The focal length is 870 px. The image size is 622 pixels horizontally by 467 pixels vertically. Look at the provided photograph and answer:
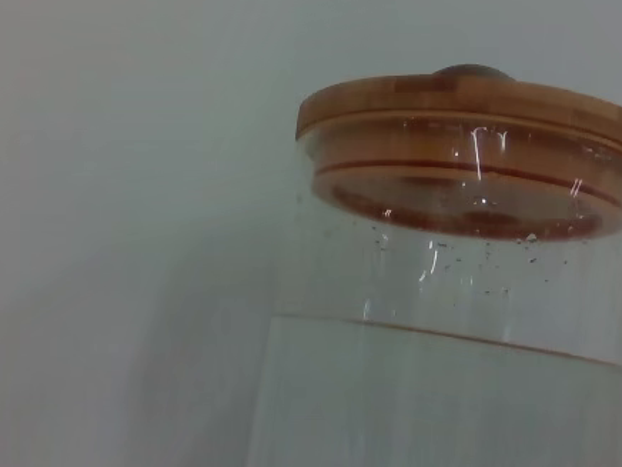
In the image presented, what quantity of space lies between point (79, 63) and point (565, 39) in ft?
0.905

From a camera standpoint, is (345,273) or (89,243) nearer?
(345,273)

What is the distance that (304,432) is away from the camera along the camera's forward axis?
13.30 inches

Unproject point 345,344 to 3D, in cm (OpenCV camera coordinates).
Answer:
(1.3, 4.2, 33.1)

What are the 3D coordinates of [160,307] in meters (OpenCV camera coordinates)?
(-0.076, 0.038, 0.439)

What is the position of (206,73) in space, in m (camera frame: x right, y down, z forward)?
(-0.055, -0.084, 0.455)

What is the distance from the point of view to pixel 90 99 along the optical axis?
0.438m

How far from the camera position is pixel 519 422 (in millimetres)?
330

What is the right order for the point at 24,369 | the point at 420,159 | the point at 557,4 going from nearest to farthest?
the point at 420,159, the point at 24,369, the point at 557,4

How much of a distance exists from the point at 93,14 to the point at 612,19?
0.298 meters

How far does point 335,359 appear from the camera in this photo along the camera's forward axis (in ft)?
1.091

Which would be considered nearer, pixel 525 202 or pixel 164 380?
pixel 525 202

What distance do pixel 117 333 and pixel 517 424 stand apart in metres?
0.202

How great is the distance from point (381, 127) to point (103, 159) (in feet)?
0.586

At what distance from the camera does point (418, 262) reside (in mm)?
345

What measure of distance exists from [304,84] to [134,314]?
0.152 m

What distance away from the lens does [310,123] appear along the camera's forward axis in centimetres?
34.4

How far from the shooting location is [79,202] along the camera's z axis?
432mm

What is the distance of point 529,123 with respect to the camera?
0.991ft

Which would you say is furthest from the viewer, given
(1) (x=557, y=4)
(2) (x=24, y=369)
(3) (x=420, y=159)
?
(1) (x=557, y=4)

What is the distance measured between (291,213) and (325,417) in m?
0.152

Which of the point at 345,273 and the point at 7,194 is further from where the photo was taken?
the point at 7,194

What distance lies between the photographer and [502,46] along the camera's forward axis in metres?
0.502
